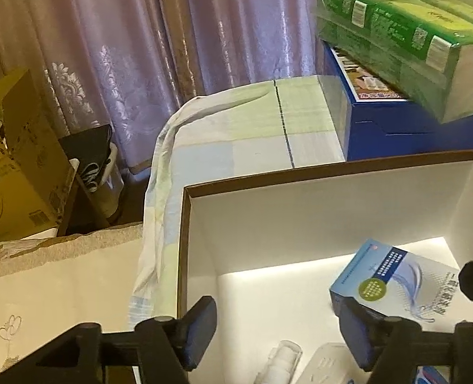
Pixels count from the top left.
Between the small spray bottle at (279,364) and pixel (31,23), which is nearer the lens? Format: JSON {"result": "small spray bottle at (279,364)"}
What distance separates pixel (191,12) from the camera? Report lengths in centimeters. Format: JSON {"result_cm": 116.6}
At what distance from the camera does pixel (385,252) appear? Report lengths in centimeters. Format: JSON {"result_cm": 26.0}
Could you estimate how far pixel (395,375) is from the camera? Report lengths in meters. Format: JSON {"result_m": 0.062}
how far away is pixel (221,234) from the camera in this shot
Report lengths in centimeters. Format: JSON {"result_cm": 28.0}
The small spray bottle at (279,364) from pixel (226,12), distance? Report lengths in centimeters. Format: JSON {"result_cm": 125.6}
